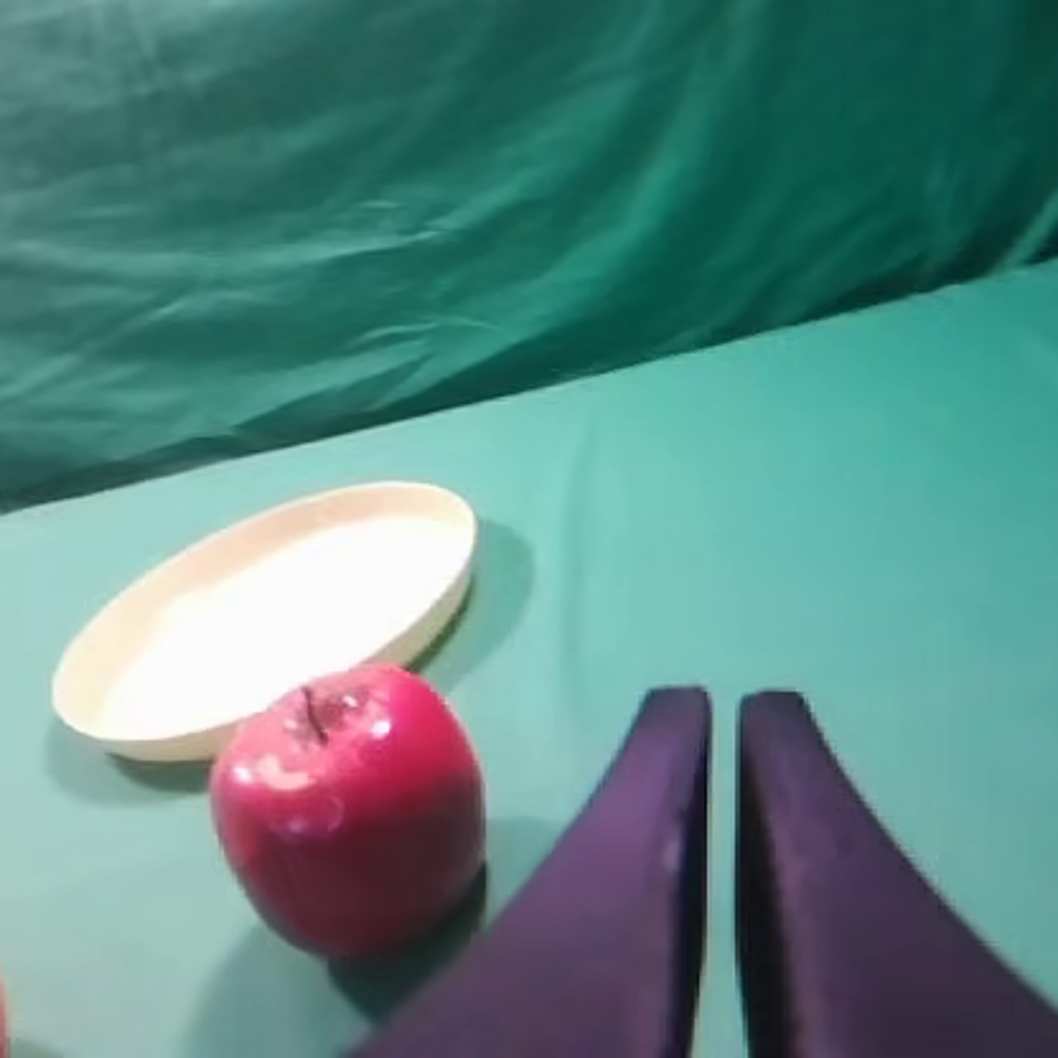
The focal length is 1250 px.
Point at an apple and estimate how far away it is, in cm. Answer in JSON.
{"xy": [344, 789], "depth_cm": 34.6}
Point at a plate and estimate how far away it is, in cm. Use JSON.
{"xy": [334, 581], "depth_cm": 59.0}
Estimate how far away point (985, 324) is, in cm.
65.7
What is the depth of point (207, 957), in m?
0.397
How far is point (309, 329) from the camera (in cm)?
77.4
